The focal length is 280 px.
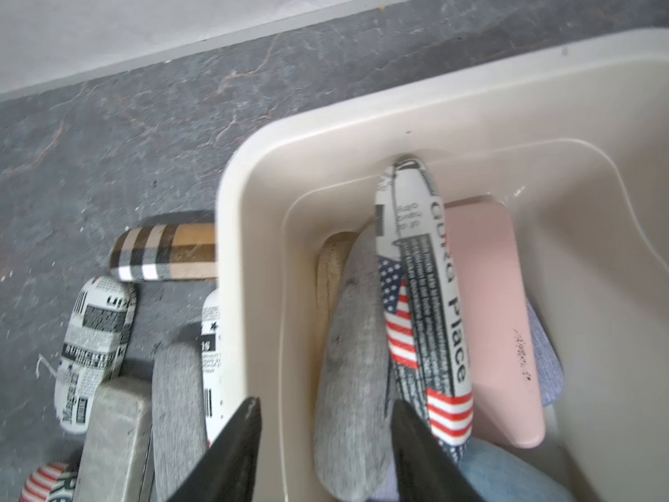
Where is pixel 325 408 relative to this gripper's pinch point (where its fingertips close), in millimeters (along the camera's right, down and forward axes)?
(-5, 41, 80)

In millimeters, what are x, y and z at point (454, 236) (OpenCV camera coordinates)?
(92, -11, 217)

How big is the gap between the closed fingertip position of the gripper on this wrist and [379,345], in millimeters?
76

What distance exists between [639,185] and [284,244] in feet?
0.639

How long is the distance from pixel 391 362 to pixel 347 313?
1.61 inches

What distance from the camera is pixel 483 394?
0.655 feet

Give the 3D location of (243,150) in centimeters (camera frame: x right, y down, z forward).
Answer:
(-4.7, -4.8, 14.4)

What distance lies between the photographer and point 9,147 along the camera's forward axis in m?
0.420

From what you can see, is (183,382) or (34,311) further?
(34,311)

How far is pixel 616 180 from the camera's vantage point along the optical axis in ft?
0.513

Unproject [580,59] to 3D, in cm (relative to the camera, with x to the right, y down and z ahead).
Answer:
(10.4, -7.6, 12.1)

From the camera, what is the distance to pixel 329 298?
232 millimetres

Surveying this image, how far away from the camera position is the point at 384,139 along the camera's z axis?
150mm

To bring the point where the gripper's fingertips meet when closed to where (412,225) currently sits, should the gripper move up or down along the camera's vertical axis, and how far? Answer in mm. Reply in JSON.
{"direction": "up", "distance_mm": 63}

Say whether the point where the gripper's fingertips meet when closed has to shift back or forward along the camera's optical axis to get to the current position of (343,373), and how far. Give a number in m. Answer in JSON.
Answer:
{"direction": "forward", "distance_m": 0.075}

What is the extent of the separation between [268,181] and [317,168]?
3.0 cm

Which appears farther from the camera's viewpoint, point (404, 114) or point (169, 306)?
point (169, 306)

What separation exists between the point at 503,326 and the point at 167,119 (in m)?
0.439

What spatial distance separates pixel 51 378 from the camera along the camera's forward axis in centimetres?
34.4

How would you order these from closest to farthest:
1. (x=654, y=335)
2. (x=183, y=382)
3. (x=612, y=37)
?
(x=612, y=37) → (x=654, y=335) → (x=183, y=382)

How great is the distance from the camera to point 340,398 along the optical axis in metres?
0.167

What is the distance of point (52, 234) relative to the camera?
1.240 ft

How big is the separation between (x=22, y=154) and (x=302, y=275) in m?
0.512

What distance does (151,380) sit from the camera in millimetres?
321

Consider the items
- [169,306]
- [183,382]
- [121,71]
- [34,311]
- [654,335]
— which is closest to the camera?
[654,335]

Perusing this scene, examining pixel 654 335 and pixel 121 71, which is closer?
pixel 654 335

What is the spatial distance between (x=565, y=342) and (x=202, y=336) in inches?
12.32
